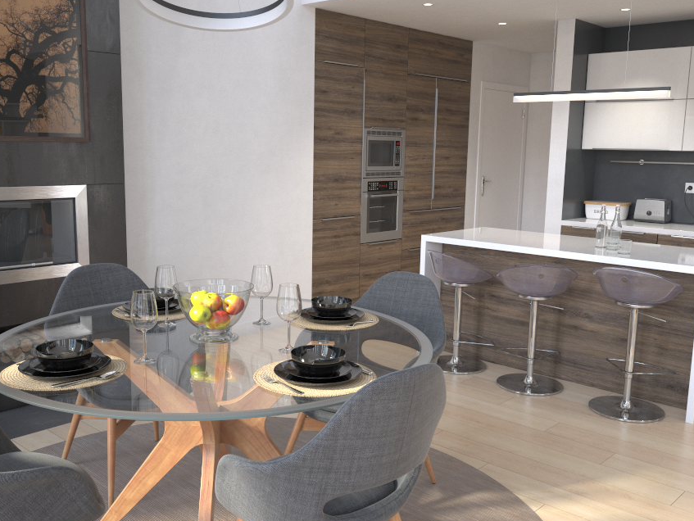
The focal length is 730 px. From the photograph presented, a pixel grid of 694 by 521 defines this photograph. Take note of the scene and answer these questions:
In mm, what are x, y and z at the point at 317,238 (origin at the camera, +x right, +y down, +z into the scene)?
(-244, -179, 5988)

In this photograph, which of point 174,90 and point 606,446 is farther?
point 174,90

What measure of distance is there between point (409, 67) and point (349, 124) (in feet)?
3.14

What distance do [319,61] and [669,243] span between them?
10.1 feet

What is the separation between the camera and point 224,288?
8.58 feet

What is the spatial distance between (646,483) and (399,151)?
4057 mm

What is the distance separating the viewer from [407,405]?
6.00 ft

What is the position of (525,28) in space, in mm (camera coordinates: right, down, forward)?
(1580, -2056, 6502)

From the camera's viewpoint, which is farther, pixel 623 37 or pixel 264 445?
pixel 623 37

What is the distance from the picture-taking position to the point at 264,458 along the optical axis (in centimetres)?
256

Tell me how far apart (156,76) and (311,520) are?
3.58m

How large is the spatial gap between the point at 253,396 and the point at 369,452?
353 mm

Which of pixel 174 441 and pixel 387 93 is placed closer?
pixel 174 441

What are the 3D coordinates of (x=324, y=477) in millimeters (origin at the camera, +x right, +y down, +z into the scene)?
(-55, 538, 1797)

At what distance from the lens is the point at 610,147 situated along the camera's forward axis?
20.3ft

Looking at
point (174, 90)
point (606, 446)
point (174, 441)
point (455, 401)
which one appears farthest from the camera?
point (174, 90)

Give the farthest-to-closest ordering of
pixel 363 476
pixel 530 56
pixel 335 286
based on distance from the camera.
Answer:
pixel 530 56
pixel 335 286
pixel 363 476

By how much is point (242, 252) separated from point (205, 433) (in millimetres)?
3121

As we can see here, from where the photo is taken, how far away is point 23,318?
3889 mm

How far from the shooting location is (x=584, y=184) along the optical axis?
649 cm

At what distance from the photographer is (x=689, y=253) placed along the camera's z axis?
434cm

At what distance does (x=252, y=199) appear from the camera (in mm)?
5419

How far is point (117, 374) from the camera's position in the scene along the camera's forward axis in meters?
2.09
